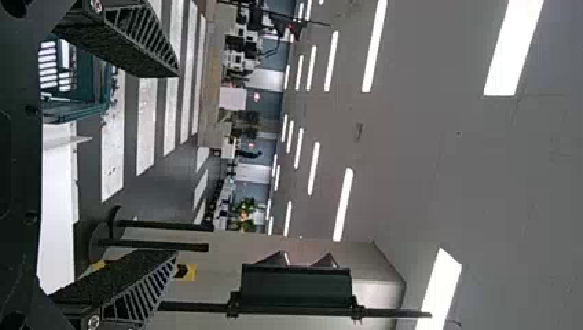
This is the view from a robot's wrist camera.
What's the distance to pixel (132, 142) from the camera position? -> 2.93 meters
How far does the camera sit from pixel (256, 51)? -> 9.88 meters
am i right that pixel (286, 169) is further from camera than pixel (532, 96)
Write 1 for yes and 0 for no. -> 1
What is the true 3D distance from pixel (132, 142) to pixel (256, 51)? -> 7.80 meters
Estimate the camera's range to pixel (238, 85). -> 10.13 meters
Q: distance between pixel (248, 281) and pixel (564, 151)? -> 1.85 meters
